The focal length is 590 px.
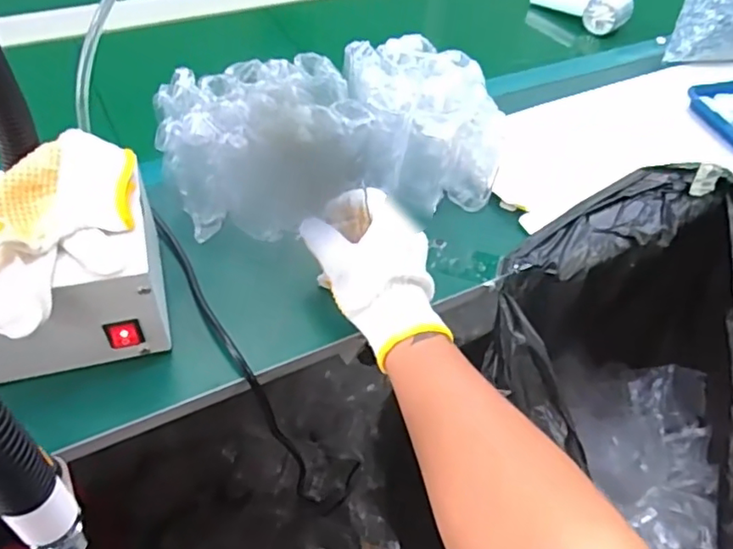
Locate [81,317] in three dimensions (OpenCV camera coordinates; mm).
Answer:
(-204, 31, 423)

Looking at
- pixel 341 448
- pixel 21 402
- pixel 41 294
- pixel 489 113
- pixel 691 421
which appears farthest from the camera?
pixel 341 448

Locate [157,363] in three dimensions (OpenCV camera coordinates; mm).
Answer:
(-174, 74, 492)

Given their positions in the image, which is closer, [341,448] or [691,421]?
[691,421]

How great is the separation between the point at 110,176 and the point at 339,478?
838 millimetres

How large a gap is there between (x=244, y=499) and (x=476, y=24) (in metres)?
1.365

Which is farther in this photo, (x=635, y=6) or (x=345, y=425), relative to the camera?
(x=345, y=425)

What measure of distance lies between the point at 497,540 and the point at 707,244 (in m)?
0.587

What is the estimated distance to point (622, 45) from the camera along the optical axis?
0.940 metres

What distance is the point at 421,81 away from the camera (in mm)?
603

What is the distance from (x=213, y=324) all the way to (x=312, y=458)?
67.0 cm

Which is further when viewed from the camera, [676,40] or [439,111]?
[676,40]

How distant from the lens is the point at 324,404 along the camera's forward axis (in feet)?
3.652

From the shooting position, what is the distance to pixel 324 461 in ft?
3.686

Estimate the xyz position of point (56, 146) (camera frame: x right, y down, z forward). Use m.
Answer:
(-0.225, -0.093, 0.429)

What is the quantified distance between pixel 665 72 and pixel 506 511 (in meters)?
0.759

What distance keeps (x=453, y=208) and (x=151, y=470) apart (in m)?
0.705

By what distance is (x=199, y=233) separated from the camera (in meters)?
0.573

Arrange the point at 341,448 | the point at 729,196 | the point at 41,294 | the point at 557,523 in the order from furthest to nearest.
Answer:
1. the point at 341,448
2. the point at 729,196
3. the point at 41,294
4. the point at 557,523

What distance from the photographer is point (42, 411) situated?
17.89 inches

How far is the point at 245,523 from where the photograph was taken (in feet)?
3.371

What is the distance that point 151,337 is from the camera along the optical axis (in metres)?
0.465

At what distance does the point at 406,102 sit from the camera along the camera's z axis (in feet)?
1.914
